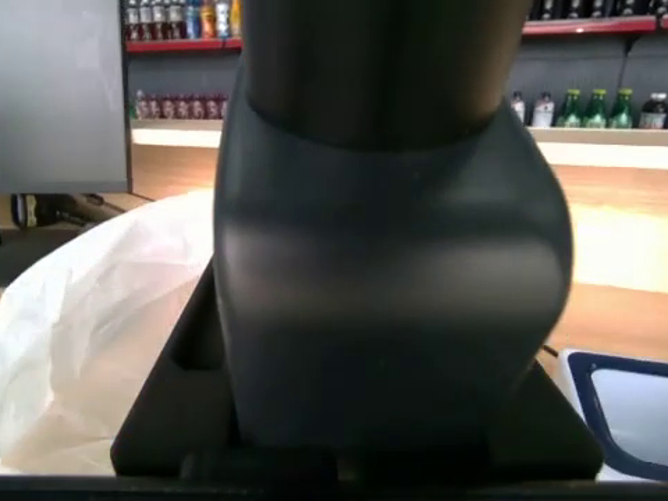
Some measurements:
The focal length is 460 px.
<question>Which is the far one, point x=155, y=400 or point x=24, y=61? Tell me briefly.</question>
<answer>point x=24, y=61</answer>
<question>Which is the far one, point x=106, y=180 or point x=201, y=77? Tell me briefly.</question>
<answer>point x=201, y=77</answer>
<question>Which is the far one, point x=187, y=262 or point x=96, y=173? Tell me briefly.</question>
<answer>point x=96, y=173</answer>
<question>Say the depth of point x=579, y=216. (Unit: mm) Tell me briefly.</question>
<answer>530mm or so.</answer>
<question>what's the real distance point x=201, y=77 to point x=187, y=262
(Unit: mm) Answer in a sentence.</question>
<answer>That's roughly 1951mm.</answer>
